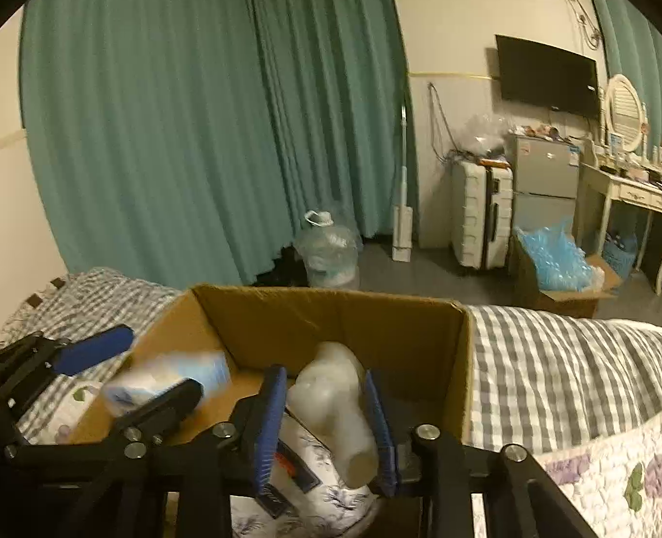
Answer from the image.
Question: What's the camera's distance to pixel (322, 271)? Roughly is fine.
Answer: 143cm.

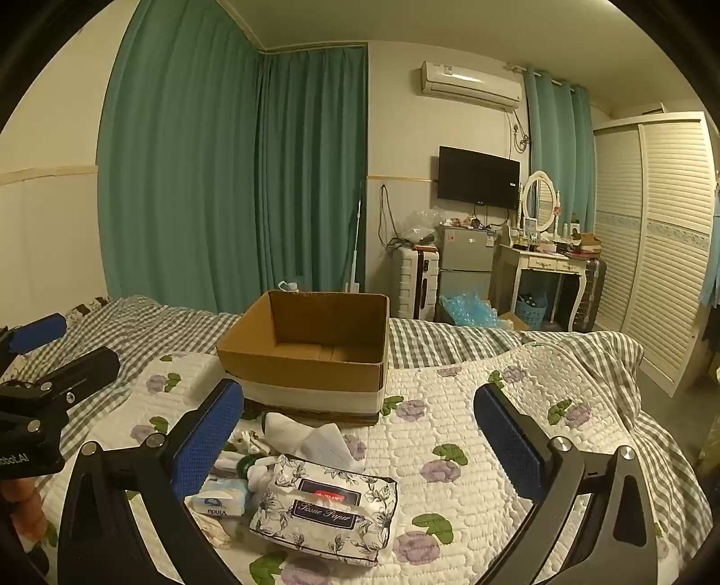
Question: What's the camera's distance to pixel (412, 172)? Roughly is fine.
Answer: 192cm.

